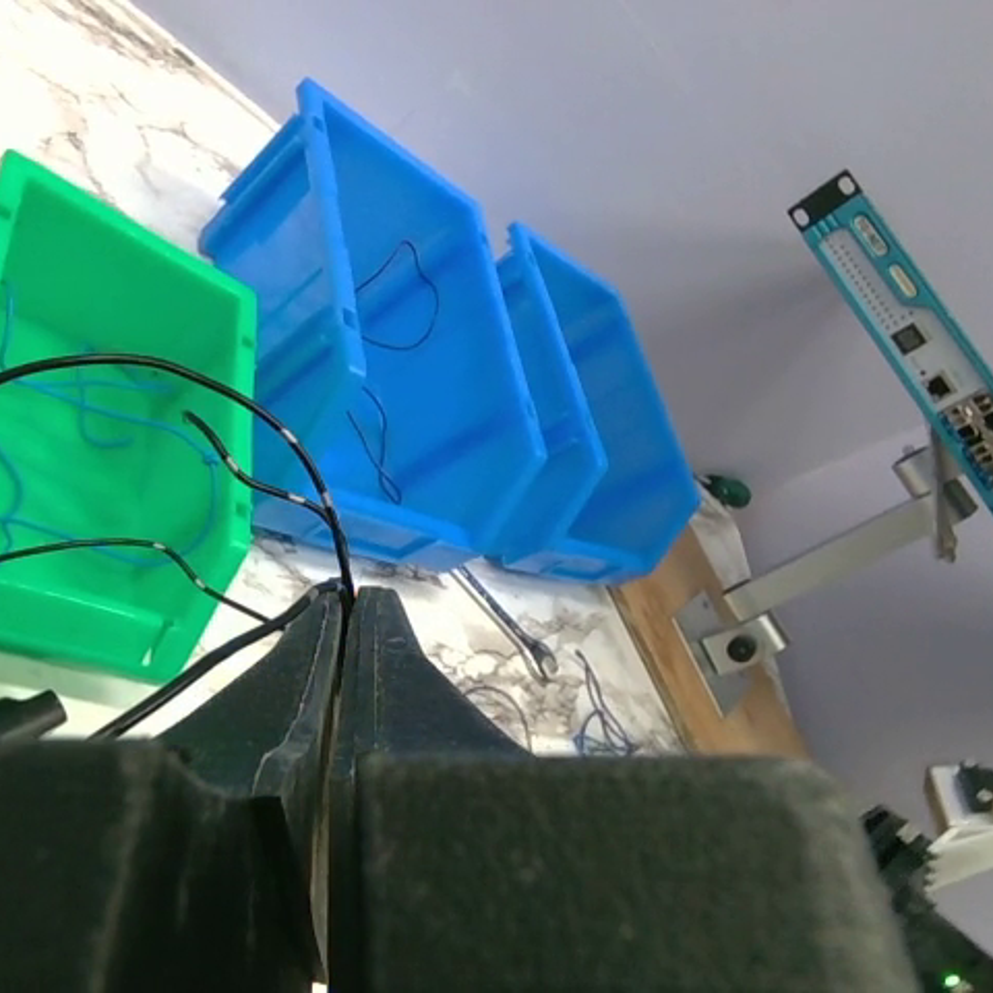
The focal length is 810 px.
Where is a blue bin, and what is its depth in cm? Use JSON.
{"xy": [389, 363], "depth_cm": 55.5}
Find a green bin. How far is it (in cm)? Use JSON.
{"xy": [67, 454], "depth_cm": 36.4}
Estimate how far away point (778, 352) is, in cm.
83.9
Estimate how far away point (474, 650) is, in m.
0.523
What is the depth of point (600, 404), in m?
0.673
